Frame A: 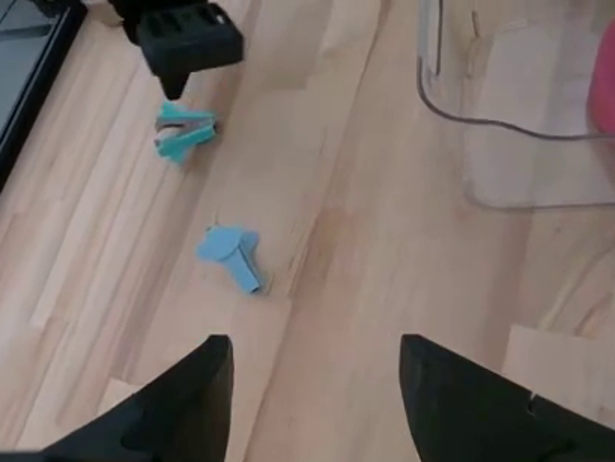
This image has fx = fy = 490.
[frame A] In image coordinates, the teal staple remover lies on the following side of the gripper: left.
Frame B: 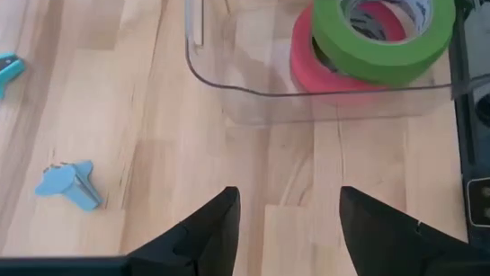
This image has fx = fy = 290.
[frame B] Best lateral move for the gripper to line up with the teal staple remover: left.
